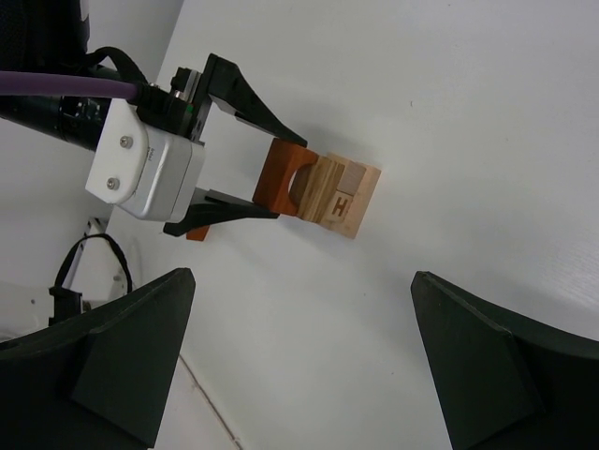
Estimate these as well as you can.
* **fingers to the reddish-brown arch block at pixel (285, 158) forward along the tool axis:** 16.5 centimetres
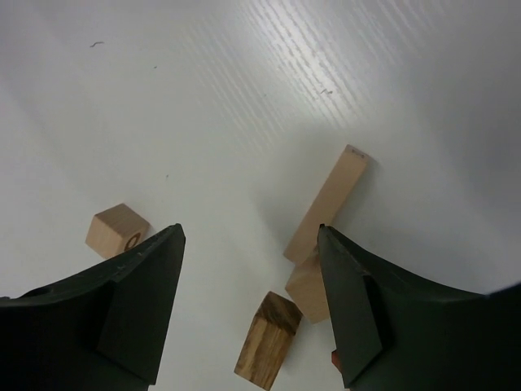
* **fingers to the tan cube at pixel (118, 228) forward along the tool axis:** 5.4 centimetres
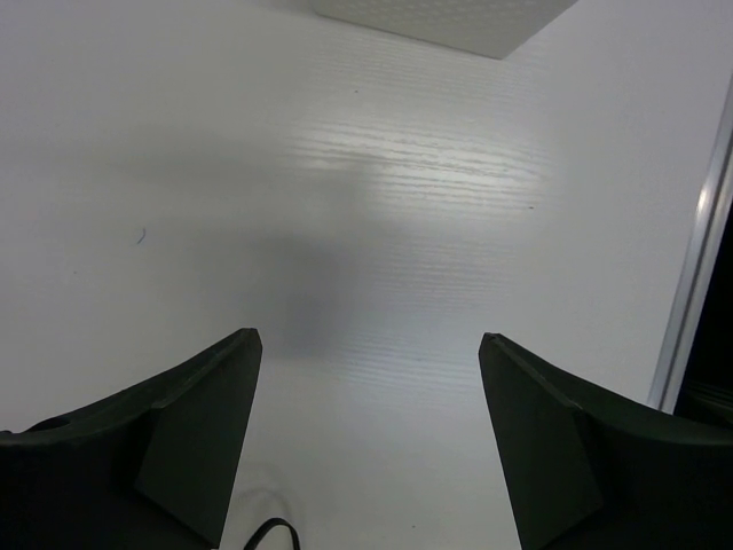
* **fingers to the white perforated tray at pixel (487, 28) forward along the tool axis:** 16.6 centimetres
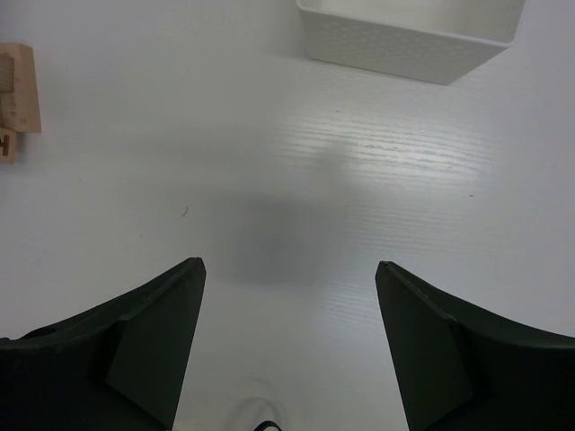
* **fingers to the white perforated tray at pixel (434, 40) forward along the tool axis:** 12.6 centimetres
